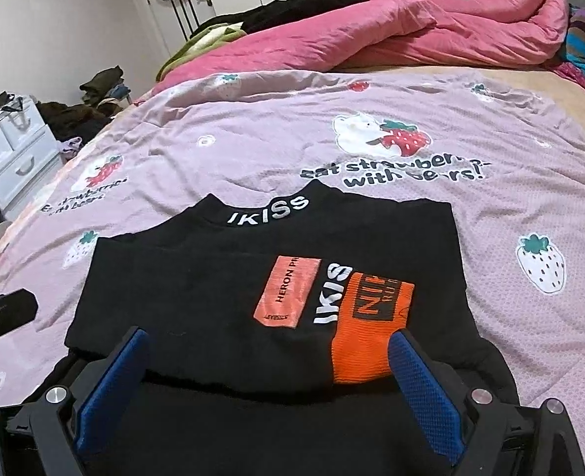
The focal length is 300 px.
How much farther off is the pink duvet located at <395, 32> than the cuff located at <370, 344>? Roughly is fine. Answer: 51 cm
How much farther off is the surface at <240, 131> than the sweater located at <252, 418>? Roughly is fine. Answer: 34 cm
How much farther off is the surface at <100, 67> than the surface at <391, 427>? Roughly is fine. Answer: 176 cm
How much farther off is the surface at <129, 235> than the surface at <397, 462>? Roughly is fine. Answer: 21 cm
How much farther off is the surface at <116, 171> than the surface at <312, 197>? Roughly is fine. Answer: 20 cm
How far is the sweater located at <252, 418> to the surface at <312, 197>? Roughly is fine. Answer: 23 cm
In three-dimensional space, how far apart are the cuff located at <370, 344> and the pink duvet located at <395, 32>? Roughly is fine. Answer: 88 cm
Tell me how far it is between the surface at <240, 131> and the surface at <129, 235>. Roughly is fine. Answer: 28 cm
